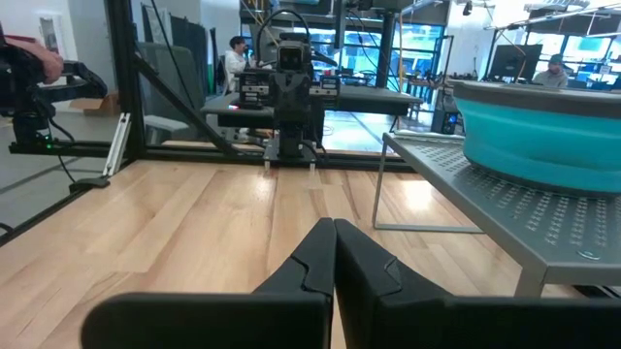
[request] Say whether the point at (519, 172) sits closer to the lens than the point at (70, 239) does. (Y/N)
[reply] Y.
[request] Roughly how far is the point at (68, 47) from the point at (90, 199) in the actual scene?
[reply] 463.7 cm.
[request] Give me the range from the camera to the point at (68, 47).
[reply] 394.5 cm.
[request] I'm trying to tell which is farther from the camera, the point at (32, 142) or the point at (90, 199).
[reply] The point at (32, 142).
